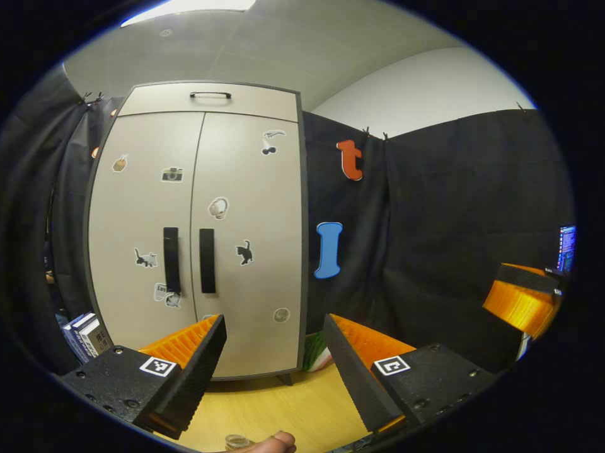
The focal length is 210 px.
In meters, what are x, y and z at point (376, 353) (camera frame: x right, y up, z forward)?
(0.046, -0.082, 0.089)

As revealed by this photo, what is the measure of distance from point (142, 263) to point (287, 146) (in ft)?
1.53

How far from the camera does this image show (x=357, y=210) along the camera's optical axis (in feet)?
3.48

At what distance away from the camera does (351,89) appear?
5.353ft

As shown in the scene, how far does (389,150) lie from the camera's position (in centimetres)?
115.5

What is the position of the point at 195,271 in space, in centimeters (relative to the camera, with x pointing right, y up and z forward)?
(-22.3, -10.8, 36.9)

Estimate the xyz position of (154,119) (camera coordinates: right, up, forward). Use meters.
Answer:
(-0.348, 0.305, 0.325)

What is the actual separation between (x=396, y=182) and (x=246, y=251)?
1.04m

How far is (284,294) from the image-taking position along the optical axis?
45.4 cm

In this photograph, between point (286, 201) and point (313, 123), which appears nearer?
point (286, 201)

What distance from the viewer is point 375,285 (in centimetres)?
111.8

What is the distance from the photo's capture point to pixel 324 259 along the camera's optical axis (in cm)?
96.7

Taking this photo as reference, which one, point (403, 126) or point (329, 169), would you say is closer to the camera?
point (329, 169)

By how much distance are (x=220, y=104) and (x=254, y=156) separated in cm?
20.3

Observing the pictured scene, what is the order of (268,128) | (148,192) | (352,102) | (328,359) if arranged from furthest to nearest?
(352,102) > (328,359) > (268,128) > (148,192)

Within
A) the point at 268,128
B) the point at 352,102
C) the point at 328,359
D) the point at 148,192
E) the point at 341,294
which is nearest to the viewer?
the point at 148,192

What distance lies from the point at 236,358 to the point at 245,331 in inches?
3.96

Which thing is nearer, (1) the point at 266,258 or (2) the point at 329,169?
(1) the point at 266,258

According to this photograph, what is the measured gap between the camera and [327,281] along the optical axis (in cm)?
98.0

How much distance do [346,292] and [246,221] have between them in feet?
2.71

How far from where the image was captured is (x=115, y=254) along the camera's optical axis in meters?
0.28

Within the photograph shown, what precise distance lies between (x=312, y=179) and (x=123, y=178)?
0.79 m

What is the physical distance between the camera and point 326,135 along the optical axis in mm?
994
